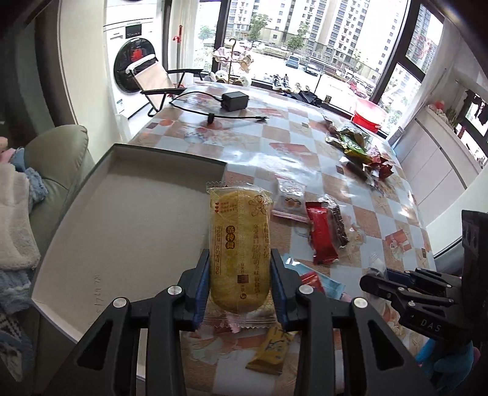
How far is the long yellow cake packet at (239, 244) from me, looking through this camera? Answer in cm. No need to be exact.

11

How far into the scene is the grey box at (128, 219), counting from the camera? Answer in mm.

223

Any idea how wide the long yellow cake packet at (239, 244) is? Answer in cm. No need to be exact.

4

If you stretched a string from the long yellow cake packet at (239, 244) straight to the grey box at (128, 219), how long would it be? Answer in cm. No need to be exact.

19

